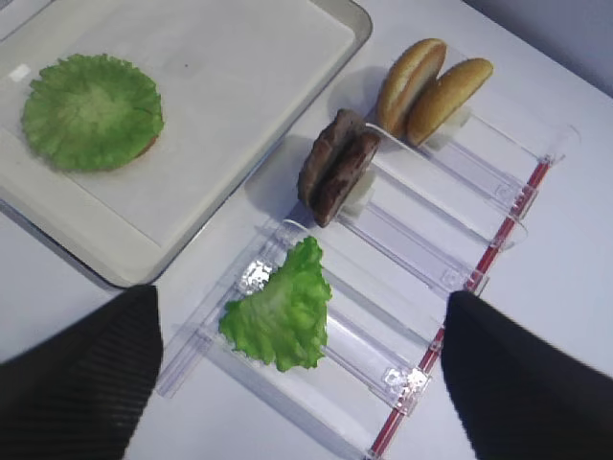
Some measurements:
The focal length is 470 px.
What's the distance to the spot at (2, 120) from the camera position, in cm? Close to 42.2 centimeters.
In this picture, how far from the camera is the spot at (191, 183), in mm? I'd say 427 millimeters.
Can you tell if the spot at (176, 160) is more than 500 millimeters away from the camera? no
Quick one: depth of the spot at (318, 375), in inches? The spot at (318, 375) sits about 15.4 inches away.
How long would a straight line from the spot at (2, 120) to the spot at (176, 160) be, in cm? Around 15.7 centimeters.
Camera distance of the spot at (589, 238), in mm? The depth is 465 millimeters.
